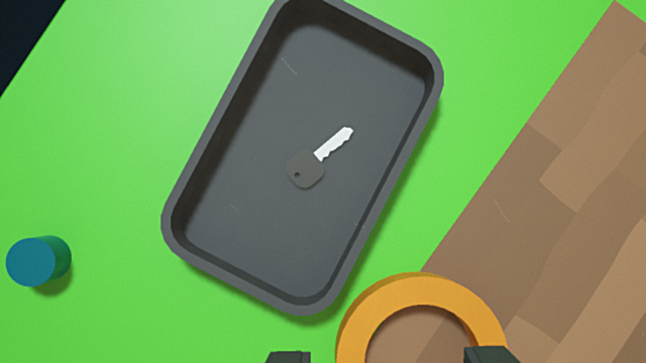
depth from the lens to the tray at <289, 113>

36.8 centimeters

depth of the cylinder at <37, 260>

33.9 centimeters

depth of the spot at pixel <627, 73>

37.9 centimeters

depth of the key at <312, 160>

36.4 centimeters

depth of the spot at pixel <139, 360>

36.2 centimeters

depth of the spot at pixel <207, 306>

36.5 centimeters

